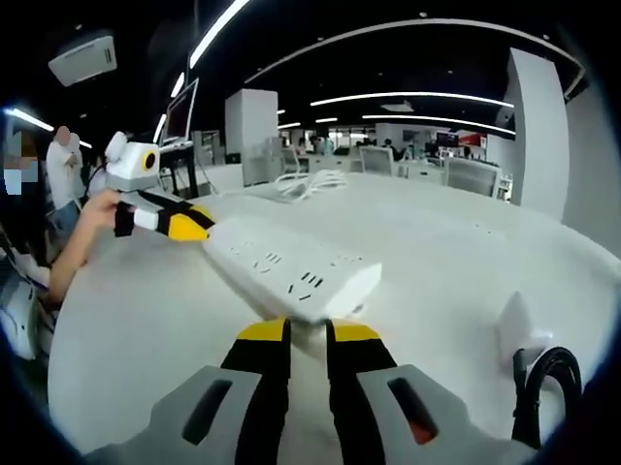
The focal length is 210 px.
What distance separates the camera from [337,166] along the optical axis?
2736 mm

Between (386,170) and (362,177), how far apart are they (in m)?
1.54

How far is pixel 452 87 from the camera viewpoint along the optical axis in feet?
8.43

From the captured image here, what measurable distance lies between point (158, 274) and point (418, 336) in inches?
10.53

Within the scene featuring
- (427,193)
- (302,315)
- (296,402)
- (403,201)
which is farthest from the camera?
(427,193)

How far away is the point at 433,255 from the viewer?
0.23 m

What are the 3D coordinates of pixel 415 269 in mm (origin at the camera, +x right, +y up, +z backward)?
(117, -41, -203)

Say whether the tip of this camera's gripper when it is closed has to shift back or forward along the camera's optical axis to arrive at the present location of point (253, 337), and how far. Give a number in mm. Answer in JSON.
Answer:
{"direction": "back", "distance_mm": 42}

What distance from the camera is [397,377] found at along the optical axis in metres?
0.06

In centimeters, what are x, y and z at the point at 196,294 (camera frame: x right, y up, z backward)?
(-10.6, -5.9, -16.9)

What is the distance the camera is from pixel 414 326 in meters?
0.14

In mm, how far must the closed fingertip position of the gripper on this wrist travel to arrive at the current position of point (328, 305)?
8

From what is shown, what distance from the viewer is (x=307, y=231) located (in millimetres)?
312

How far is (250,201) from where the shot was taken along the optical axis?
1.618 feet

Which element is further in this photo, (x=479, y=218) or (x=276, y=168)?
(x=276, y=168)

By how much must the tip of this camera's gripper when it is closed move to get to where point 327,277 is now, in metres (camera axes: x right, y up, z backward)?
(0.003, 0.021, -0.029)

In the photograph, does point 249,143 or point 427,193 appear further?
point 249,143

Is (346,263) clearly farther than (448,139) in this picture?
No

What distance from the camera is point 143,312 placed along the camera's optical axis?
0.13 m

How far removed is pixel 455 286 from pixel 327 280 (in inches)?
5.53

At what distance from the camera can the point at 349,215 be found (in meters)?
0.37

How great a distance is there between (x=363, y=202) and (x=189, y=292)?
1.274 feet

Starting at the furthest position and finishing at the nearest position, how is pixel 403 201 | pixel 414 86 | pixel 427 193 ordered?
1. pixel 414 86
2. pixel 427 193
3. pixel 403 201

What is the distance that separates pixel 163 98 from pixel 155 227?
16.552 feet

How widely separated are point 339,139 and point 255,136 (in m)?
2.19

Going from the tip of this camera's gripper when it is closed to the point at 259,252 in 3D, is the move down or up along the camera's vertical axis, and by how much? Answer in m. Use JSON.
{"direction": "up", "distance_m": 0.036}

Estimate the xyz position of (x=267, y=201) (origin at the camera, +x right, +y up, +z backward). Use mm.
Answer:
(-98, 74, -481)
